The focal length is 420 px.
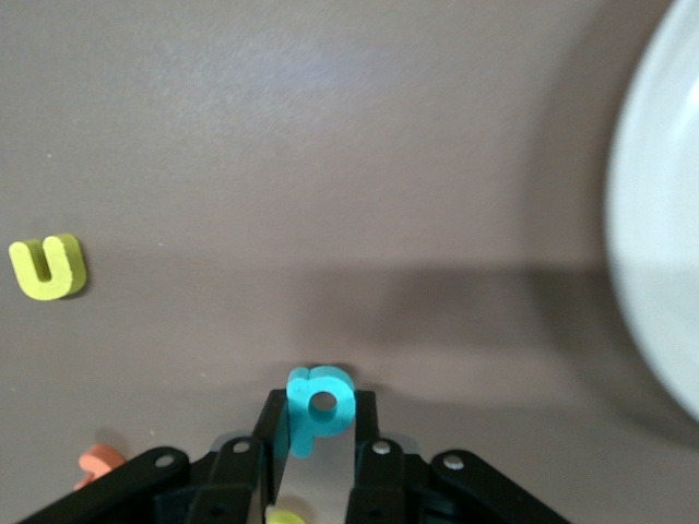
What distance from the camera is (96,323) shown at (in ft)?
0.57

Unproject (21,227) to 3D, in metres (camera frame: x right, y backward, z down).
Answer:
(-0.133, -0.168, -0.015)

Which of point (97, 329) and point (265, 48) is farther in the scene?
point (97, 329)

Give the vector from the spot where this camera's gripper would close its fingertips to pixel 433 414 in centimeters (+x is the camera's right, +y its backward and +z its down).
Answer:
(4.3, -0.4, 0.0)

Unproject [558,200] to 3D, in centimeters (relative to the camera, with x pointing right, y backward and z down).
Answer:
(7.3, -14.9, -2.2)

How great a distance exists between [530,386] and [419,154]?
3.86 inches

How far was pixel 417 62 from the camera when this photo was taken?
0.478ft

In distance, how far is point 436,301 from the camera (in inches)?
6.29

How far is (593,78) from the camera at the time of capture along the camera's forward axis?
0.462ft

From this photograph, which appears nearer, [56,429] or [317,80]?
[317,80]

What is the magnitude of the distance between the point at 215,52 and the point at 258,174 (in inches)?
1.78

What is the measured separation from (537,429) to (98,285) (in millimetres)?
185

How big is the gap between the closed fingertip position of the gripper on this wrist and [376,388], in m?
0.02

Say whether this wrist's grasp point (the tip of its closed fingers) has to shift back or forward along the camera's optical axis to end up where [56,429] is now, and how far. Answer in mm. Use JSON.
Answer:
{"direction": "forward", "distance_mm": 20}

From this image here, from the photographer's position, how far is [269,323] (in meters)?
0.17

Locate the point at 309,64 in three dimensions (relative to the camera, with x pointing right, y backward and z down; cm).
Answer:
(-1.5, -14.9, -7.0)

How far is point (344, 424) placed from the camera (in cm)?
16.1

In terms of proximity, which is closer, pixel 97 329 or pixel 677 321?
pixel 677 321

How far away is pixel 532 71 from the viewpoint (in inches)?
5.61

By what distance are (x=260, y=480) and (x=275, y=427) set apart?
0.02 m

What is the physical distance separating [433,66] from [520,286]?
85 millimetres

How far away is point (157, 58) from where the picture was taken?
15.3 cm

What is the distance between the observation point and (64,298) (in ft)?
0.56

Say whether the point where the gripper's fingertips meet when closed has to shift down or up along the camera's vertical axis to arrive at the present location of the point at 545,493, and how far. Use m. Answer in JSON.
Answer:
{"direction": "down", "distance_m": 0.034}

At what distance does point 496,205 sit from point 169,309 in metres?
0.13
